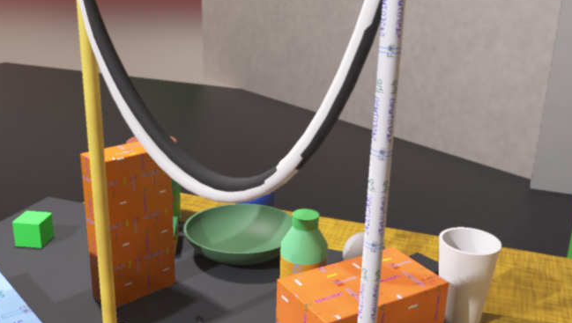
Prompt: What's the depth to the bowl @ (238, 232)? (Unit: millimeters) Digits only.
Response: 907

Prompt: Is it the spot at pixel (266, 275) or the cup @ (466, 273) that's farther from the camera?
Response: spot at pixel (266, 275)

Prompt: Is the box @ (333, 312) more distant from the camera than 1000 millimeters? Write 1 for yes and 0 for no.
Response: 0

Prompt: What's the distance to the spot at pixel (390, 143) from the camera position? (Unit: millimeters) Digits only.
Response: 405

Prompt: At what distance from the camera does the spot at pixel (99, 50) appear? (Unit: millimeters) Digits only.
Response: 507

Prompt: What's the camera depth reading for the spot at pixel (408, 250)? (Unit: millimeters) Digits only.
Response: 885

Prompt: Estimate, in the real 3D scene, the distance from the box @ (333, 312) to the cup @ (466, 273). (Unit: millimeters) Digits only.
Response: 174

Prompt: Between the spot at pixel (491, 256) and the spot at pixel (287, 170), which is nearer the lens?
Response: spot at pixel (287, 170)

